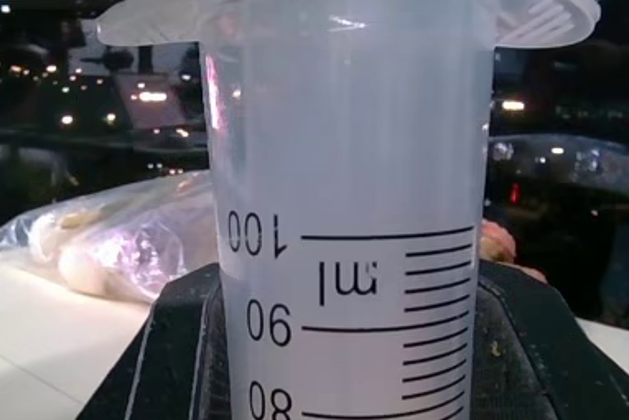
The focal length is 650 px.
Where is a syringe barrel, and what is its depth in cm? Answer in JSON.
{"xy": [348, 79], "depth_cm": 6.6}
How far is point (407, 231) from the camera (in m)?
0.069
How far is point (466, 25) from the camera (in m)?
0.069
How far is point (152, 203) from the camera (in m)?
0.632
